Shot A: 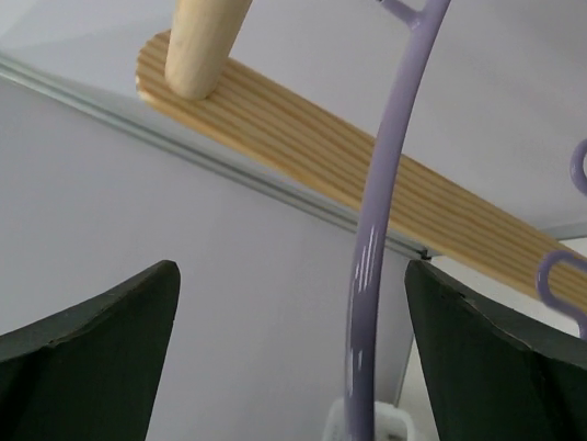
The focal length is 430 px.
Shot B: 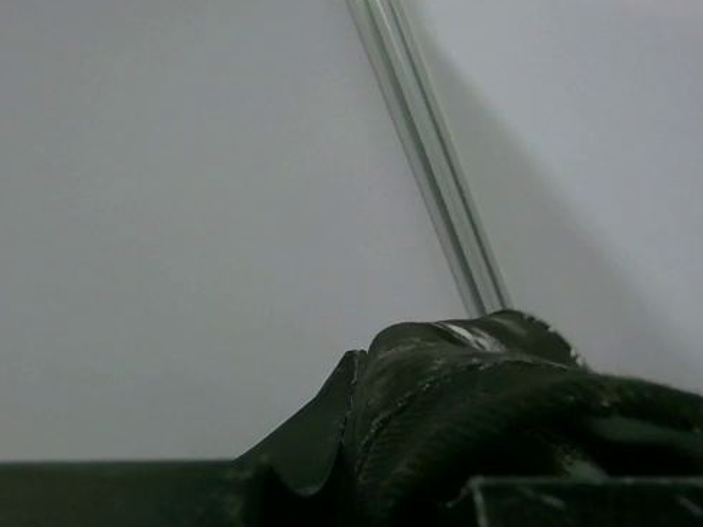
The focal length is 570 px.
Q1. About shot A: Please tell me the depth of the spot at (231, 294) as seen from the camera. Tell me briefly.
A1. I'd estimate 82.6 centimetres.

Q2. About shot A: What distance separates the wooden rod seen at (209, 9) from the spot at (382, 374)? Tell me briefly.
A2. About 88.0 centimetres.

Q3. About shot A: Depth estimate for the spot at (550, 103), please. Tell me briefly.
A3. It's 42.2 centimetres away.

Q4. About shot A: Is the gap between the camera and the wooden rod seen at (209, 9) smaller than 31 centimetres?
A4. yes

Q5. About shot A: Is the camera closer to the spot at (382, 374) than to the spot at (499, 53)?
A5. no

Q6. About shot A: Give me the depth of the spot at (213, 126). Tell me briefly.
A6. Maybe 23.8 centimetres.

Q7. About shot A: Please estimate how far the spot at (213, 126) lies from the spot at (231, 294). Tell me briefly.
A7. It comes to 62.3 centimetres.

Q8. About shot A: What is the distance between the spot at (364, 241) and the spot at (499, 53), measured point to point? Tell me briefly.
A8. Somewhere around 35.0 centimetres.

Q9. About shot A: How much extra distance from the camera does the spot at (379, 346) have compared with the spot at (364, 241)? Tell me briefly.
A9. 79.8 centimetres farther.

